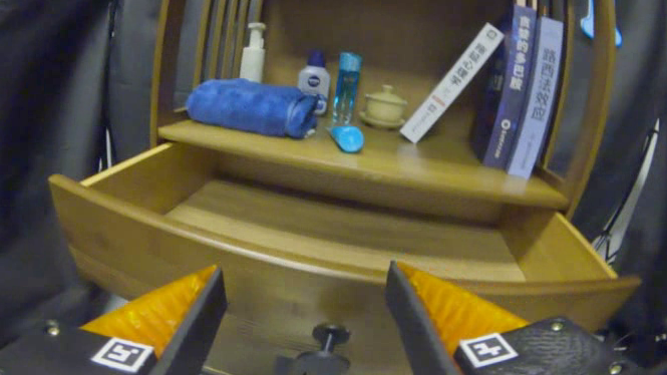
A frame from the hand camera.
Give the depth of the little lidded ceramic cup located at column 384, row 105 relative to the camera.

54.3 cm.

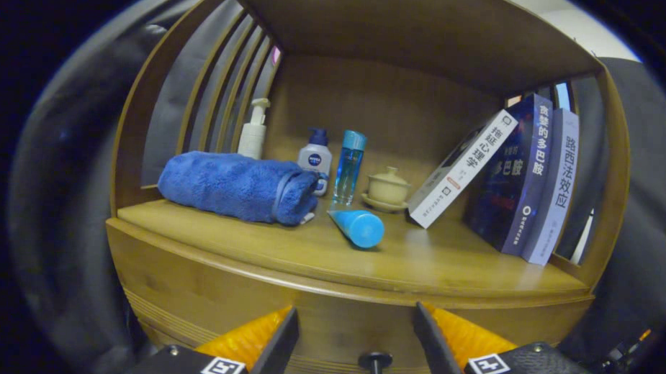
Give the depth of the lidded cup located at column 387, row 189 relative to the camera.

37.1 cm.

